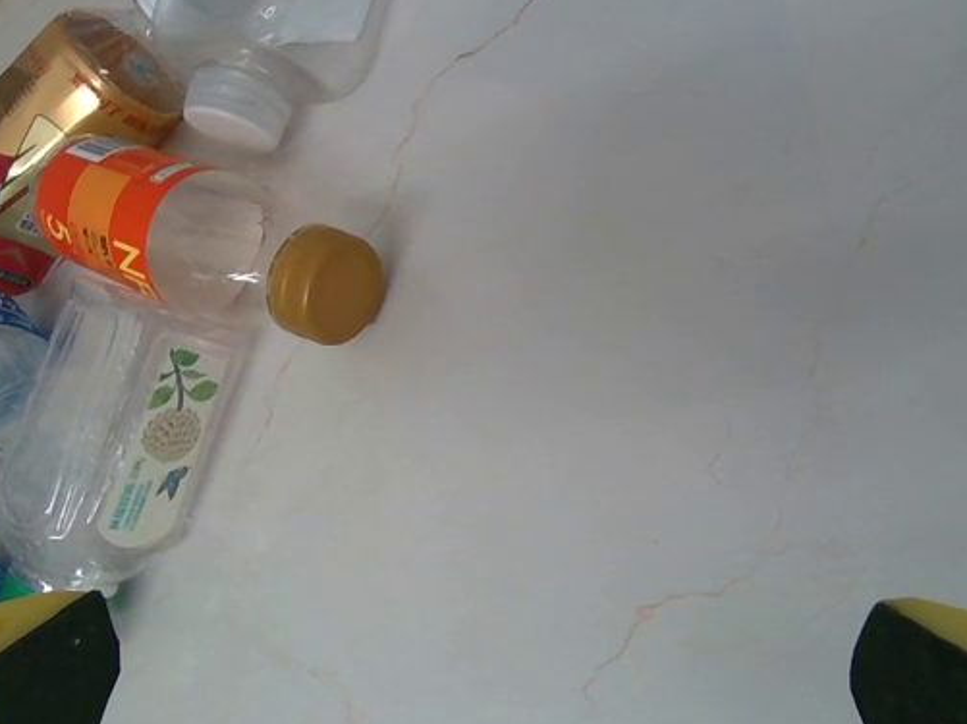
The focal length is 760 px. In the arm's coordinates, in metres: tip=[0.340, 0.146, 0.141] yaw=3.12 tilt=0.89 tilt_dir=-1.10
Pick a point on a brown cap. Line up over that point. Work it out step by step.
Brown cap: pixel (325, 282)
Spot straight below the gripper: (720, 610)
Gap right in the image ≈ -0.112 m
Gap up in the image ≈ 0.102 m
Image right, in the arm's axes = (cos(yaw), sin(yaw)) = (cos(3.12), sin(3.12)) = (-1.000, 0.022)
Image up, in the arm's axes = (-sin(yaw), cos(yaw)) = (-0.022, -1.000)
Move = gap right * image right + gap up * image up = -0.112 * (-1.000, 0.022) + 0.102 * (-0.022, -1.000) = (0.110, -0.104) m
New position = tip + move = (0.340, 0.146) + (0.110, -0.104) = (0.450, 0.042) m
Distance to move = sqrt(0.110^2 + (-0.104)^2) = 0.151 m
Lined up to begin with (within 0.02 m)? 0.151 >= 0.02, so no
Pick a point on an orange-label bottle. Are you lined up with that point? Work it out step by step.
Orange-label bottle: pixel (101, 188)
Spot straight below the gripper: (720, 610)
Gap right in the image ≈ -0.205 m
Gap up in the image ≈ 0.149 m
Image right, in the arm's axes = (cos(yaw), sin(yaw)) = (cos(3.12), sin(3.12)) = (-1.000, 0.022)
Image up, in the arm's axes = (-sin(yaw), cos(yaw)) = (-0.022, -1.000)
Move = gap right * image right + gap up * image up = -0.205 * (-1.000, 0.022) + 0.149 * (-0.022, -1.000) = (0.202, -0.154) m
New position = tip + move = (0.340, 0.146) + (0.202, -0.154) = (0.542, -0.008) m
Distance to move = sqrt(0.202^2 + (-0.154)^2) = 0.254 m
Lined up (within 0.02 m)? 0.254 >= 0.02, so no
